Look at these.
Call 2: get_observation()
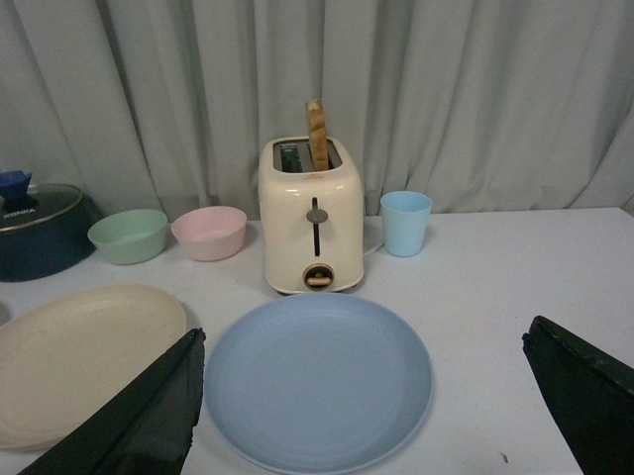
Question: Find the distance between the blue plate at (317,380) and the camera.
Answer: 40.5 centimetres

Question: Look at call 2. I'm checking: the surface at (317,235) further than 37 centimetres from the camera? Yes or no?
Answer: yes

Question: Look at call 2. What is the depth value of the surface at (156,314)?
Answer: 49.5 centimetres

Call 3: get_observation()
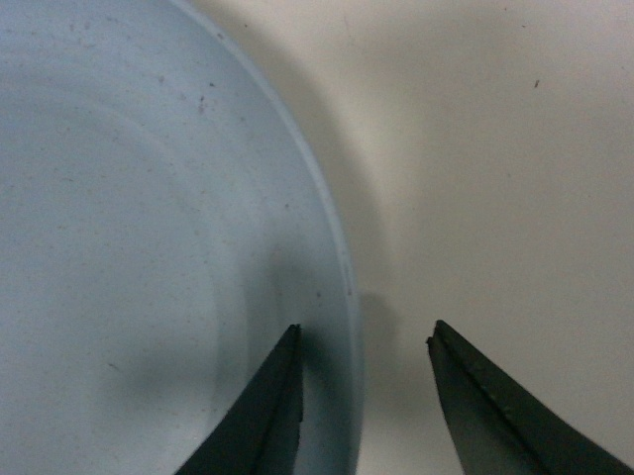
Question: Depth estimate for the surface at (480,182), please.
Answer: 11.7 centimetres

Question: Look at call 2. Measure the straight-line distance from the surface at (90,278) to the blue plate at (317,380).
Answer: 39.5 centimetres

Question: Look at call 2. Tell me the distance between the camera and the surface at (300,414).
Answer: 37.1 centimetres

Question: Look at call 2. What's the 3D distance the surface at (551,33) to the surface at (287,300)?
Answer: 53.0 centimetres

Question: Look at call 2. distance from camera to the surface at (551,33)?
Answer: 56.0 centimetres

